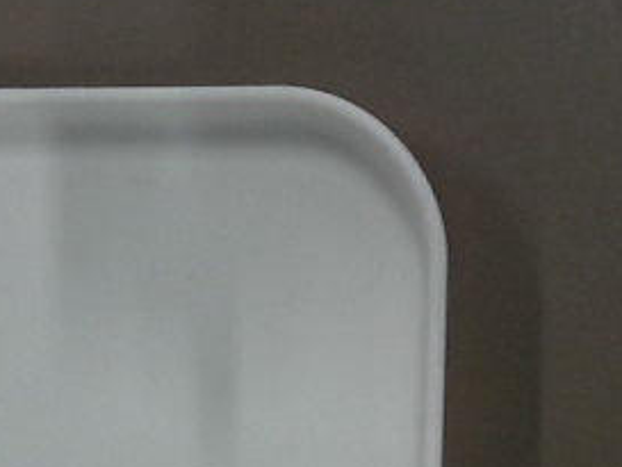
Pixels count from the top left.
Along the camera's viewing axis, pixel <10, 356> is 248 mm out.
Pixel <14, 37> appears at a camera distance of 246 mm.
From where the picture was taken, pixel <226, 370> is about 230 mm away.
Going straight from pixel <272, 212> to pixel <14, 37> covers 75 mm.
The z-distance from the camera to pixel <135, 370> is 237 mm.
